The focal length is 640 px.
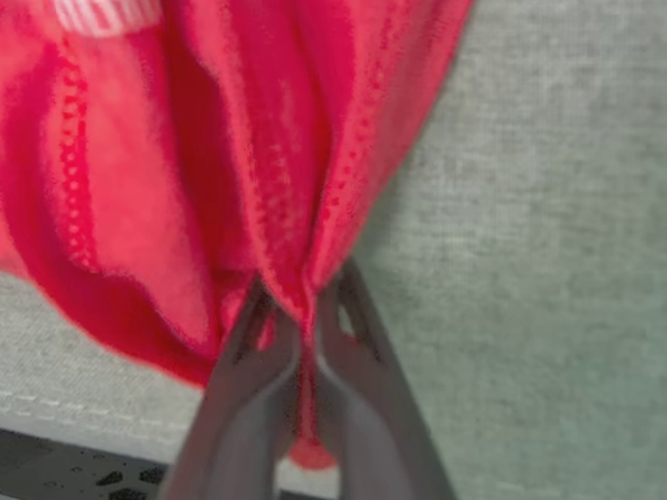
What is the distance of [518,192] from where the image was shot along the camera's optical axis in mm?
98

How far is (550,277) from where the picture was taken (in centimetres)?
9.9

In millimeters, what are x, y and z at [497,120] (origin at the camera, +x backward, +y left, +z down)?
(-96, -25, -19)

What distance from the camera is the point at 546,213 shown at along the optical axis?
0.098 metres

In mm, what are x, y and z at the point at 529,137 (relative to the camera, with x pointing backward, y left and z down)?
(-96, -29, -17)

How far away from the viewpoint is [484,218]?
0.100 metres

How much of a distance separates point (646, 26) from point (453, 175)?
0.033m

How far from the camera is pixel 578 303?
0.323ft

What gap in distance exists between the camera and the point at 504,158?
0.319 feet

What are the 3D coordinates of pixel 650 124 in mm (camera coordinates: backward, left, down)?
(-89, -44, -17)

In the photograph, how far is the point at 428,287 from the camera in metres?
0.105

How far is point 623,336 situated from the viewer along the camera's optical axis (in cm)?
9.7

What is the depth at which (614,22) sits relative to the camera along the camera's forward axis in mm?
87

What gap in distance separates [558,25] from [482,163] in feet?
0.072
